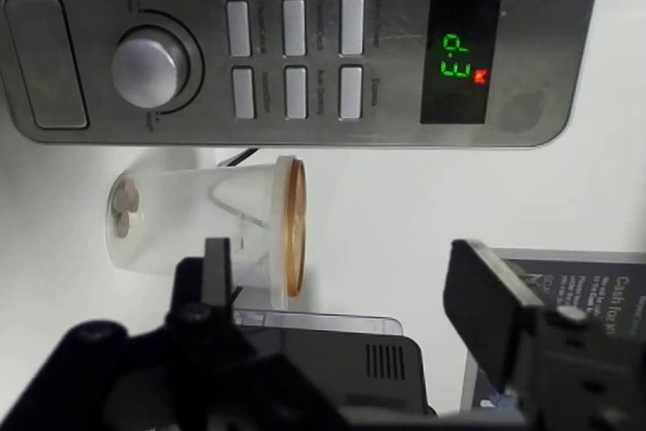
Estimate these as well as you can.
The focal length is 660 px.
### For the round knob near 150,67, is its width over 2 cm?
Yes

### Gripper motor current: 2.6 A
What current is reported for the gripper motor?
The gripper motor current is reported as 2.6 A.

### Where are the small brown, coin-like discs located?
Inside the translucent tub

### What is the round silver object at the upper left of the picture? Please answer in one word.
Knob

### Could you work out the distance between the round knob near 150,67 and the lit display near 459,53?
Approximately 11.9 cm.

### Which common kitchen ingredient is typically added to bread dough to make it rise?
Yeast

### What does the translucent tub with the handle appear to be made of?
Clear plastic

